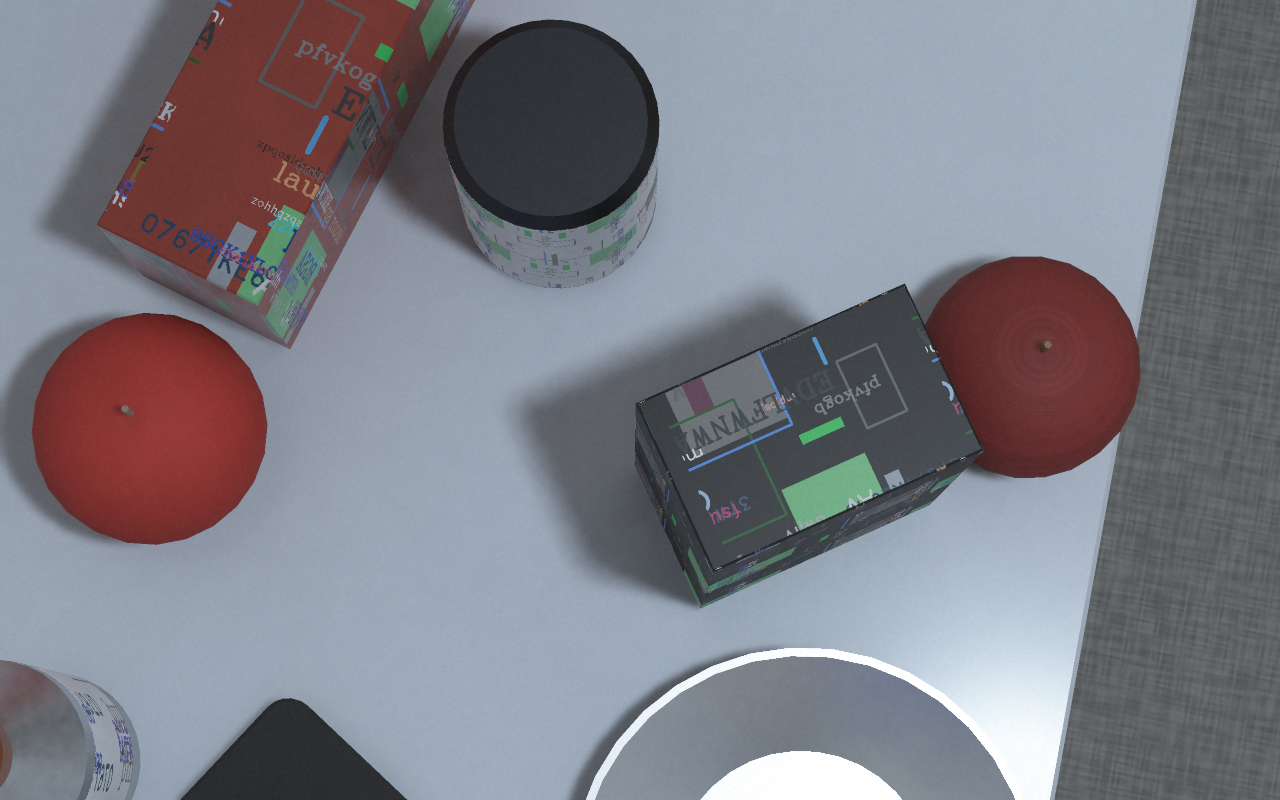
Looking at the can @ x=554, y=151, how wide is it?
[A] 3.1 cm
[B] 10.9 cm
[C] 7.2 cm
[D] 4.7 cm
[C] 7.2 cm

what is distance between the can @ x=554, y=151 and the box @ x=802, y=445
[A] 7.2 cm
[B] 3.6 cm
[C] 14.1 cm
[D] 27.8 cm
[C] 14.1 cm

